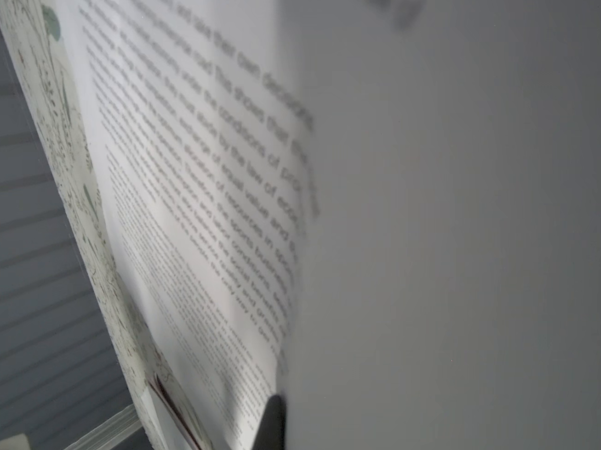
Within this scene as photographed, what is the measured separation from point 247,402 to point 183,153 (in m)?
0.095

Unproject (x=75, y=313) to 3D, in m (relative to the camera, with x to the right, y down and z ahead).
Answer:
(-0.426, 0.157, 0.563)

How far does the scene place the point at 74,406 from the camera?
661 millimetres

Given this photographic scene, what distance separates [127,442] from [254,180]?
98.5cm

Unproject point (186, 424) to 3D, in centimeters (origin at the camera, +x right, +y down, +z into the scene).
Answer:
(-10.2, 16.6, 26.5)

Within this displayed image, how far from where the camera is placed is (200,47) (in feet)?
0.226

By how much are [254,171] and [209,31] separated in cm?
2.8

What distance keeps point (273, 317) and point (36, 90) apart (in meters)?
0.322

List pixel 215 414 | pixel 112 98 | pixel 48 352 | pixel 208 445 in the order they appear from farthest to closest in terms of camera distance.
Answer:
pixel 48 352
pixel 208 445
pixel 215 414
pixel 112 98

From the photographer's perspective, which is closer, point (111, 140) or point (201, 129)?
point (201, 129)

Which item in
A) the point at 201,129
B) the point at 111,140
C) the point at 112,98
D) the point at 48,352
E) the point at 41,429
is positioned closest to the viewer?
the point at 201,129

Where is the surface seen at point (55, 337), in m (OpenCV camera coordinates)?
(-0.459, 0.198, 0.555)

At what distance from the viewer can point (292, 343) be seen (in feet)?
0.264

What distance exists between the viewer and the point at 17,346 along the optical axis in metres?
0.510

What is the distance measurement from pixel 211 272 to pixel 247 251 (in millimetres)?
31

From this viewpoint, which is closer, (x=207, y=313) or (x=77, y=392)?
(x=207, y=313)

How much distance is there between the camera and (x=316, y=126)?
0.173 ft

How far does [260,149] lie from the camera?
6.5 cm

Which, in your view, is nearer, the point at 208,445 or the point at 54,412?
the point at 208,445

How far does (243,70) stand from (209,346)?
116 millimetres

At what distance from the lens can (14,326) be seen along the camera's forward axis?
0.492m

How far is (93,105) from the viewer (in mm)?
150

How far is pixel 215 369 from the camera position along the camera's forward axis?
5.62 inches
